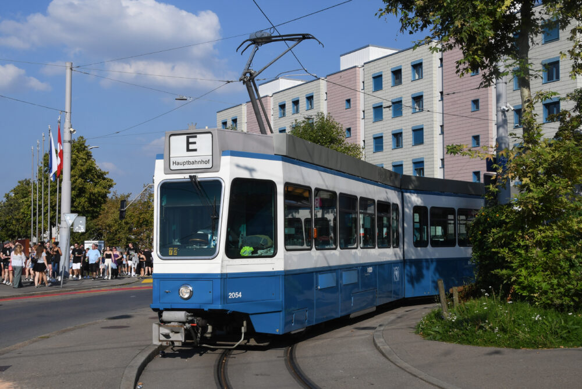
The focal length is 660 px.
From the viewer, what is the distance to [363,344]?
1012 centimetres

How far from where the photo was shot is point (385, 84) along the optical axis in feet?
161

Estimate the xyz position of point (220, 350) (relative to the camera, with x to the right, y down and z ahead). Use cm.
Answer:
(-105, 233, 988)

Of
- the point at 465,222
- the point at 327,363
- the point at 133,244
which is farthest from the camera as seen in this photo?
the point at 133,244

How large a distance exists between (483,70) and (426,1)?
1.78 m

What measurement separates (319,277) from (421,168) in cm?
3732

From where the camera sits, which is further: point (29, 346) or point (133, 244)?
point (133, 244)

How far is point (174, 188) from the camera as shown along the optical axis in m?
9.15

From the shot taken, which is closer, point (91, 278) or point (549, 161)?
point (549, 161)

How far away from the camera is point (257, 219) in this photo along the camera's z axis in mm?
9203

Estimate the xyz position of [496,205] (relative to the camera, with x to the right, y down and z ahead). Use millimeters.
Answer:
(3891, 215, 12461)

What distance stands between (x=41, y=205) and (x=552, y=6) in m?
59.6

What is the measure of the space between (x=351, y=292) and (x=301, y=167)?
2908 mm

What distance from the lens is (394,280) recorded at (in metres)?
14.4

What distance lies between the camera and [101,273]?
1264 inches

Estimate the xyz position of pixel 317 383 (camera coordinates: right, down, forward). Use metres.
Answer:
(0.30, 2.17, 7.58)

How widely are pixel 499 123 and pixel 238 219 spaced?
8.21 m

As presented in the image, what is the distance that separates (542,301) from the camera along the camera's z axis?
9.88 meters

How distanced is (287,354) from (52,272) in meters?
20.0

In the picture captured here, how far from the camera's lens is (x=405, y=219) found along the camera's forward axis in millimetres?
15234

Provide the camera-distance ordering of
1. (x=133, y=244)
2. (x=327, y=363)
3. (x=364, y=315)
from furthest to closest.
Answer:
(x=133, y=244), (x=364, y=315), (x=327, y=363)

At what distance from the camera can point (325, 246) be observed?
35.6 feet
